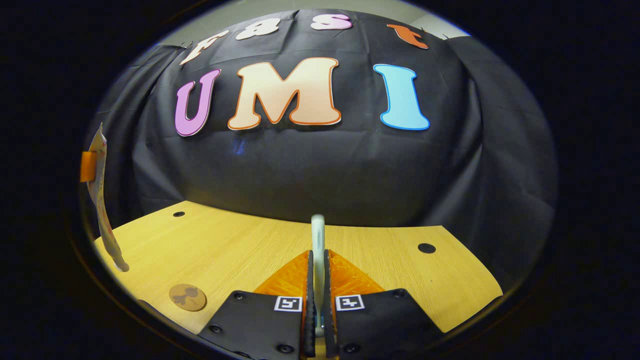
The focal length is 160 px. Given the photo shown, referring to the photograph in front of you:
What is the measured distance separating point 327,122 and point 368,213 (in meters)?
0.333

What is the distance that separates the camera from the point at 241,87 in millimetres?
395

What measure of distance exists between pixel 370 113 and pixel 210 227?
24.22 inches

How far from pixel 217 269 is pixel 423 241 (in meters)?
0.532

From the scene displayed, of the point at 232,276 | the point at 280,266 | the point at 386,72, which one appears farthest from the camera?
the point at 386,72

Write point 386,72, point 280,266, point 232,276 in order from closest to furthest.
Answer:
point 232,276
point 280,266
point 386,72

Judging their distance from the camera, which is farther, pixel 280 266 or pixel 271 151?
pixel 271 151

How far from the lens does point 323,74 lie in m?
0.391

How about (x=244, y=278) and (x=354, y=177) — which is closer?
(x=244, y=278)

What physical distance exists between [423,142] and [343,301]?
51.3 cm

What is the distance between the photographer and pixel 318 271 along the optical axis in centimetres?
12.0

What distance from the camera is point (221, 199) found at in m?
0.505

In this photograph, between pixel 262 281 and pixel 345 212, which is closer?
pixel 262 281

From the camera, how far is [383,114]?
0.405 meters

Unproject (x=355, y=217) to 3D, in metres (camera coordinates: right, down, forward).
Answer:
(0.111, 0.118, 0.487)

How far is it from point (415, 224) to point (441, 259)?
0.227 metres

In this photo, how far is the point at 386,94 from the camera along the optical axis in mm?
391

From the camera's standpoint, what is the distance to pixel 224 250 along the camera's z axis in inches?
12.04

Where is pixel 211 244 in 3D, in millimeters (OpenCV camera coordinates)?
(-280, 176, 312)

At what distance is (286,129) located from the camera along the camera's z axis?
43.6cm

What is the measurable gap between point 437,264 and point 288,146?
536 mm

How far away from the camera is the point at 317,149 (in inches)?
17.46

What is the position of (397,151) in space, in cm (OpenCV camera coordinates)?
(22.7, -10.8, 42.4)
